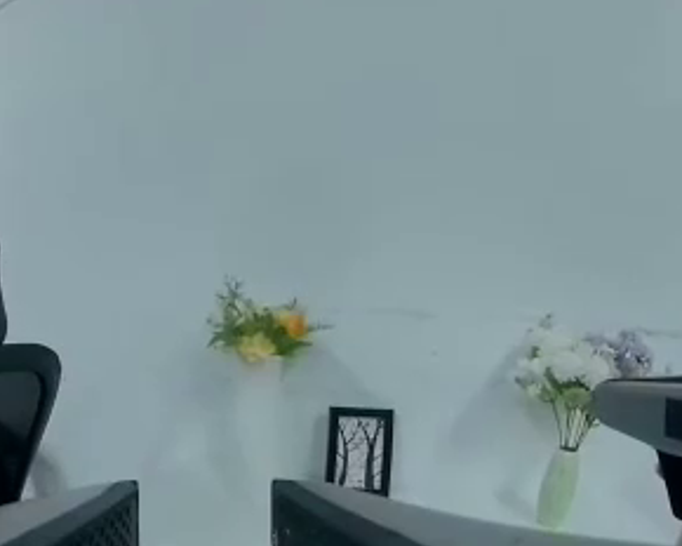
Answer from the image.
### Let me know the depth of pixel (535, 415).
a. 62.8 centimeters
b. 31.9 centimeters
a

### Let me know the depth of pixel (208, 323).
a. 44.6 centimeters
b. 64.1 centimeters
b

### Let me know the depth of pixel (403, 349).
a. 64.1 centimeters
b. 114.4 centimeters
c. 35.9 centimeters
a

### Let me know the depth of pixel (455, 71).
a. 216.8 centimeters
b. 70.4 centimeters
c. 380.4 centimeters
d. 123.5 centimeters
b

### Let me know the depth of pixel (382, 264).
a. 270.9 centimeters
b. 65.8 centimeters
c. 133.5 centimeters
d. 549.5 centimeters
b

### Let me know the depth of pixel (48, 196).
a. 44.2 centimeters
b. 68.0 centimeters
b

